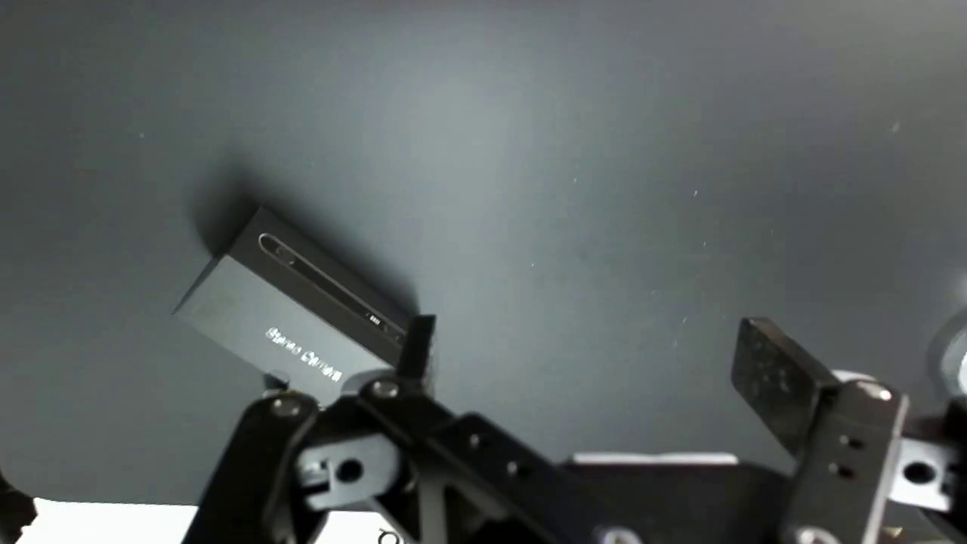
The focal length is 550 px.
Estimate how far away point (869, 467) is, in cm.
8.6
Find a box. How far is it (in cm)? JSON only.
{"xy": [279, 321], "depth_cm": 45.2}
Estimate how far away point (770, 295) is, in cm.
61.8
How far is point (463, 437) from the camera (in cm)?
9.3
